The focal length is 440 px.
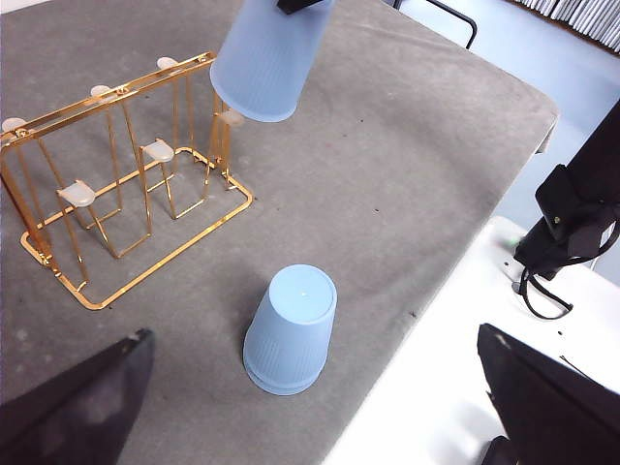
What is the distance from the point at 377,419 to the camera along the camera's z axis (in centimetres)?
43.7

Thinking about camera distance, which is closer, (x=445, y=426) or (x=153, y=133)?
(x=445, y=426)

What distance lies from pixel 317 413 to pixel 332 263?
0.18 m

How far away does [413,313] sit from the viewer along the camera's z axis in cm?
52.0

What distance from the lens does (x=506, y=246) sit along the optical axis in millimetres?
611

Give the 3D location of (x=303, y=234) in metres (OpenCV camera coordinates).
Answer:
(-0.017, 0.003, 0.560)

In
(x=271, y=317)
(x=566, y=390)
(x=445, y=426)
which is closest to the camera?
(x=566, y=390)

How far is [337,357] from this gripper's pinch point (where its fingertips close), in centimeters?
36.1

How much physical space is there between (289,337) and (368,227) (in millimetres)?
264

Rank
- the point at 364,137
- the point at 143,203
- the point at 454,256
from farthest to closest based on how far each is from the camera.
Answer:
1. the point at 364,137
2. the point at 454,256
3. the point at 143,203

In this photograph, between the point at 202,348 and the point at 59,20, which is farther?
the point at 59,20

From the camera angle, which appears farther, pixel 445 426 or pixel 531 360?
pixel 445 426

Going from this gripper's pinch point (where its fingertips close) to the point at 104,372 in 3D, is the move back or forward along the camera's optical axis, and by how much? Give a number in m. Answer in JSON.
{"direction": "back", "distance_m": 0.025}

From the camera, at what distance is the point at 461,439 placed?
1.446ft

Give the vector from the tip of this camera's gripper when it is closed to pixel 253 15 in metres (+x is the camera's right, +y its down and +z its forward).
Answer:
(-0.049, -0.192, 0.207)

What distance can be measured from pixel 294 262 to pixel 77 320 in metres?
0.24

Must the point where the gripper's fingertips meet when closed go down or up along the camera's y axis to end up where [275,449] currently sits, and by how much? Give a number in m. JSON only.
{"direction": "down", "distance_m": 0.169}

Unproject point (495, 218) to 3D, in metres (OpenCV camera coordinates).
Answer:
(0.260, -0.021, 0.643)

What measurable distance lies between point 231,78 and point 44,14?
58.3cm

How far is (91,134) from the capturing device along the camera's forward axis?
0.59 m

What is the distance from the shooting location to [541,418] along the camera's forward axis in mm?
92

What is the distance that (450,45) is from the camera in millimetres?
940

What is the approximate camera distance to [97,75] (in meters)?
0.67

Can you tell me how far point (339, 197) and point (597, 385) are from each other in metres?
0.53

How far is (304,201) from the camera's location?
0.59 meters

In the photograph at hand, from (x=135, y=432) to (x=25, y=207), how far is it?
0.727ft

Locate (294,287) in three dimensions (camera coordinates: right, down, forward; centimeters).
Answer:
(-1.8, 4.5, 36.2)
